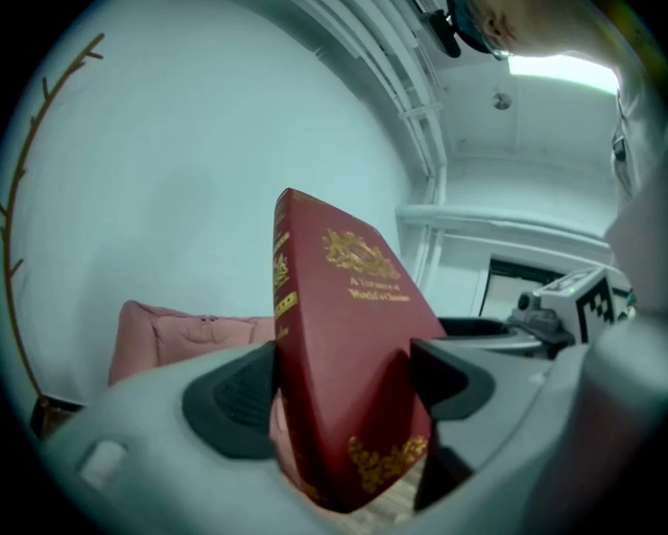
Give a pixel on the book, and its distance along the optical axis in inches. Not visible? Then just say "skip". (344, 367), 2.7 inches
